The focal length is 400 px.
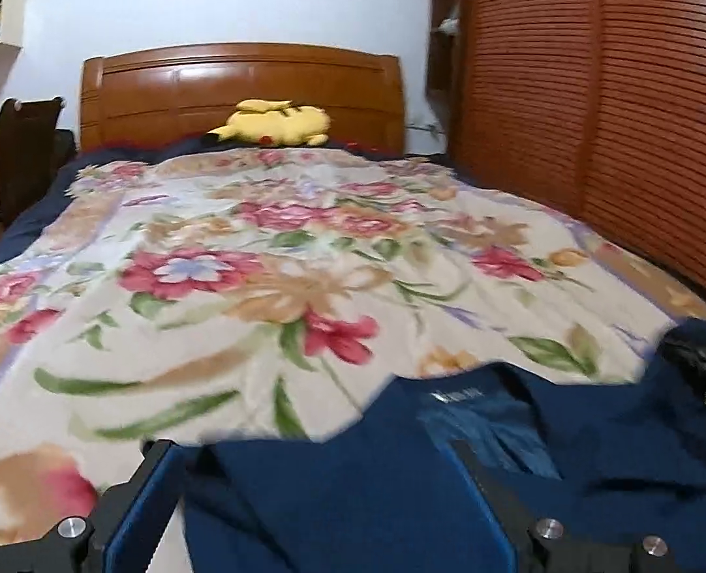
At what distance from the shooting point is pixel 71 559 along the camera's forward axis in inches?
1.90

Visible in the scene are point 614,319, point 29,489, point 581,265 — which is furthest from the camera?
point 581,265

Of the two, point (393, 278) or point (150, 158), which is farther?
point (150, 158)

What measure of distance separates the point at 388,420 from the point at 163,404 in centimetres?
17.8

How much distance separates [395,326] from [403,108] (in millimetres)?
1607

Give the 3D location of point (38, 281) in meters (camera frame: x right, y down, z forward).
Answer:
(-0.478, -0.027, 0.483)

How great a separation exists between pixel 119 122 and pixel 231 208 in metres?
0.979

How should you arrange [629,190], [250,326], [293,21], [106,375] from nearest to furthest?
[106,375], [250,326], [629,190], [293,21]

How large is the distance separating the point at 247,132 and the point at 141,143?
1.470 ft

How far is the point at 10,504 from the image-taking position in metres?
0.168

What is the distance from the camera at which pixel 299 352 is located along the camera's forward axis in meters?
0.378

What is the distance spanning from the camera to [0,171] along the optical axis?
2.370ft

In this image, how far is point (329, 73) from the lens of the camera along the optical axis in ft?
5.244

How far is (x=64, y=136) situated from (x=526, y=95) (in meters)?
1.692

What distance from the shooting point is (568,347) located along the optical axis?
440 mm

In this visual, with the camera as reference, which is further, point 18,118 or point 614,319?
point 18,118

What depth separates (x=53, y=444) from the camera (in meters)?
0.226

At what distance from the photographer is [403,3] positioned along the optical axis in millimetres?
1604

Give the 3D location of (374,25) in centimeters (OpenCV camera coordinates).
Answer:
(13.2, -124.1, 162.2)

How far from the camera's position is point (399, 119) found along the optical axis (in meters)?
1.771

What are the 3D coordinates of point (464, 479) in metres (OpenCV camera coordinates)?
(0.030, 0.048, 0.093)

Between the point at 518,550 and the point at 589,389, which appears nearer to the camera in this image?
the point at 518,550

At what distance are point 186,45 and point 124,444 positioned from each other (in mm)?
1686
